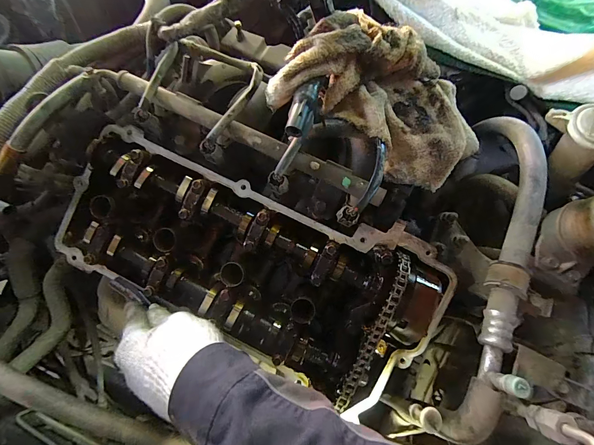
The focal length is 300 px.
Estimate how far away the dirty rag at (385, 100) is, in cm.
30.2
